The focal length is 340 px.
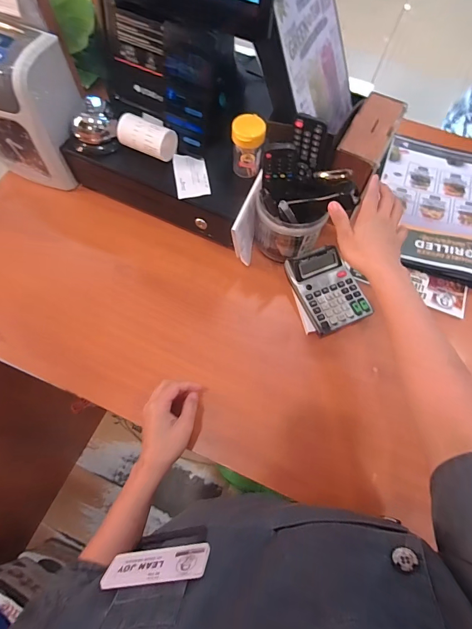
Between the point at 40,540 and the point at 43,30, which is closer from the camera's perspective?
the point at 43,30

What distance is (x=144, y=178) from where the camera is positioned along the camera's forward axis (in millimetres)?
578

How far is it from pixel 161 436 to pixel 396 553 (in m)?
0.273

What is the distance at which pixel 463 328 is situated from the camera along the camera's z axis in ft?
1.844

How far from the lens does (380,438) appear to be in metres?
0.489

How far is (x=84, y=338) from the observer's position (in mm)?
537

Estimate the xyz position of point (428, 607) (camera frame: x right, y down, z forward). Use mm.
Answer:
(117, 178, 206)

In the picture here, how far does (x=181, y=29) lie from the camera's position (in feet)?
1.454

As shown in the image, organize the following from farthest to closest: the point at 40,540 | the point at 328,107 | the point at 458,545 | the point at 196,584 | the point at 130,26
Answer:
the point at 40,540, the point at 328,107, the point at 130,26, the point at 458,545, the point at 196,584

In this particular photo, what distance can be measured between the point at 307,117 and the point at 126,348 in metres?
0.416

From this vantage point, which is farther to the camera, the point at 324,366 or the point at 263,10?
the point at 324,366

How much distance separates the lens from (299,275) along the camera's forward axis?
0.547 m

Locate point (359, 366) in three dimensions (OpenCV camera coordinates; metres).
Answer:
(0.194, 0.082, 0.532)

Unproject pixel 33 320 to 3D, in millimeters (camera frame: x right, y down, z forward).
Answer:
(-323, 10, 542)

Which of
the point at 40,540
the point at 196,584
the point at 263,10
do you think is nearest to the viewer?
the point at 196,584

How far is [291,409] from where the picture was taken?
49.9cm

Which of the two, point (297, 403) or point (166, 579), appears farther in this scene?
point (297, 403)

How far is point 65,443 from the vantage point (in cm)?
119.3

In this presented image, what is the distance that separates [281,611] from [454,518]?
0.163 m

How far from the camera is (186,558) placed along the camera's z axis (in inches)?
9.36

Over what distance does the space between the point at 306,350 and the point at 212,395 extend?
16.2 centimetres

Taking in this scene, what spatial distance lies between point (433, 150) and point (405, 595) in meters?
0.772

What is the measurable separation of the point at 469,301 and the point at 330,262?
0.807 feet
